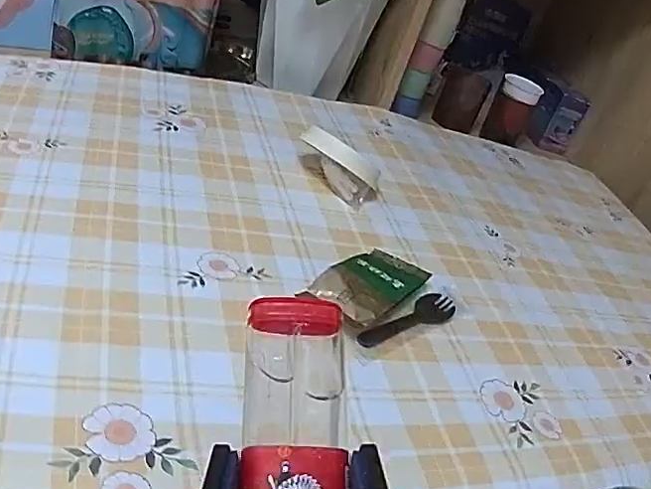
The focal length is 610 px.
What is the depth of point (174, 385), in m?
0.348
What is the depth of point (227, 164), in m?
0.557
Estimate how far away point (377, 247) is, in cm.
52.3
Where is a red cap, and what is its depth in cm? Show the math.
Position in the image: (320, 318)
Edges: (249, 313), (341, 318)
Apparent span = √((341 − 249)² + (318 − 313)²) = 92 px
Actual span ≈ 2.1 cm
Distance = focal length × actual span ÷ apparent span = 610 × 2.1 ÷ 92 = 13.9 cm
